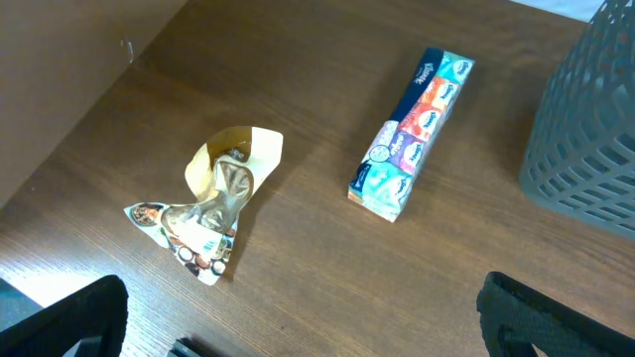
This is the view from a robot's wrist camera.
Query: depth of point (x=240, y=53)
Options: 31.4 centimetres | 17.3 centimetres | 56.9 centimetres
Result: 56.9 centimetres
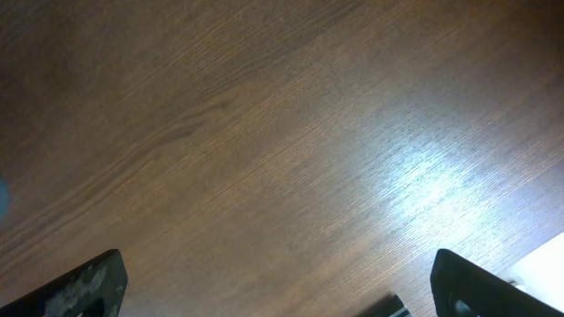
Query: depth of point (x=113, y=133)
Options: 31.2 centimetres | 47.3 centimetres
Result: 31.2 centimetres
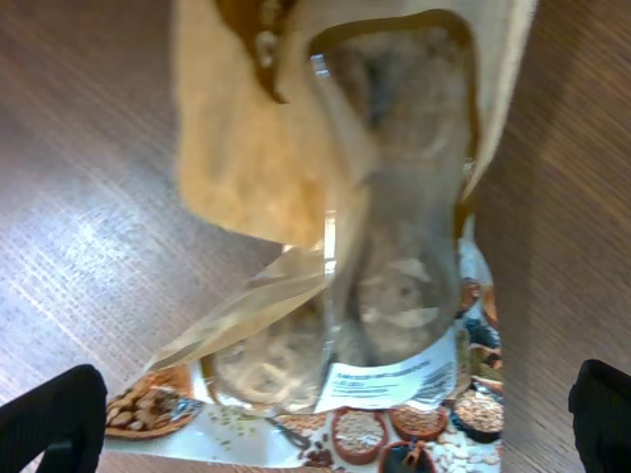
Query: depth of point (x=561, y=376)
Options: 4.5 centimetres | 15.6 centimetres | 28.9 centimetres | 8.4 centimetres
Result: 15.6 centimetres
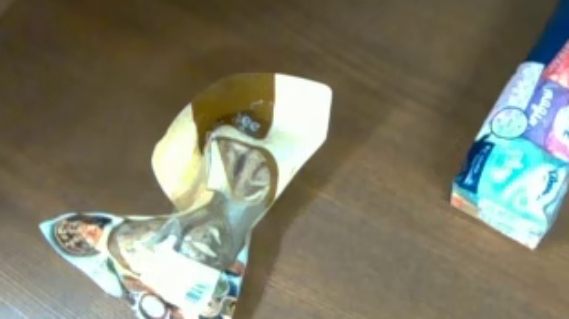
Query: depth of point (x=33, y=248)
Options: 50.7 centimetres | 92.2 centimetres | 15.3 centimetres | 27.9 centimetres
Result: 50.7 centimetres
